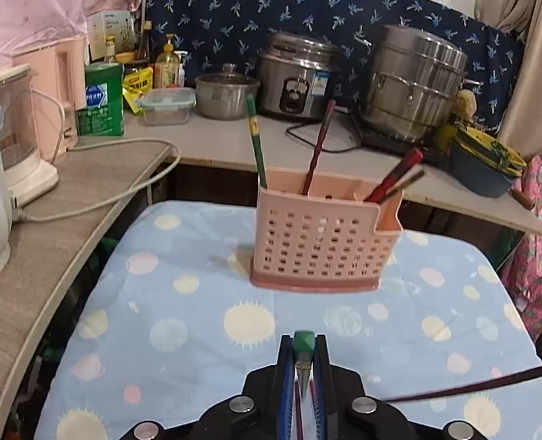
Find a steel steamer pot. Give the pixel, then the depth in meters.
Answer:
(419, 81), 0.693 meters

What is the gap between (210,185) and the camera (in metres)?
0.764

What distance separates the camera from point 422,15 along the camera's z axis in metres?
0.862

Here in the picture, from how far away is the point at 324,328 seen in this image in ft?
1.198

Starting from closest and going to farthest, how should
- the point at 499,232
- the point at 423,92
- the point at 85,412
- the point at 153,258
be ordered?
1. the point at 85,412
2. the point at 153,258
3. the point at 423,92
4. the point at 499,232

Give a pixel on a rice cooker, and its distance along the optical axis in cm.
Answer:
(297, 78), 81.6 cm

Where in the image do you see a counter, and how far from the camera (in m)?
(211,137), 0.741 m

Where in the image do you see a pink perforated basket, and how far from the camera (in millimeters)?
(328, 243), 371 millimeters

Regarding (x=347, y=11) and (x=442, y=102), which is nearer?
(x=442, y=102)

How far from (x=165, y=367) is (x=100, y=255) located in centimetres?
22.6

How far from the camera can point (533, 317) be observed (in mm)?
774

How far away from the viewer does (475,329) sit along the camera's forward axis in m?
0.375

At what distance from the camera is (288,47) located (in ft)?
2.576

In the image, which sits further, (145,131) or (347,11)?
(347,11)

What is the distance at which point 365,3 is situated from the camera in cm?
87.1

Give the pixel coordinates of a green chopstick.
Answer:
(303,345)

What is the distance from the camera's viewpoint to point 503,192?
744 mm

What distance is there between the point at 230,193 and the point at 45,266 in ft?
1.693

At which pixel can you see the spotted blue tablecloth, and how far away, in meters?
(181,370), 0.298 meters

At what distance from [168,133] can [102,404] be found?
2.102ft

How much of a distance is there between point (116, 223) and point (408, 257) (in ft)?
1.688

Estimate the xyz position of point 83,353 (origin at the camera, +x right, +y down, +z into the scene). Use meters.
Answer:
(-0.223, 0.144, 0.290)

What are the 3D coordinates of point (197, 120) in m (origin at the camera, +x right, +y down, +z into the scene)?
(-0.208, -0.284, 0.836)
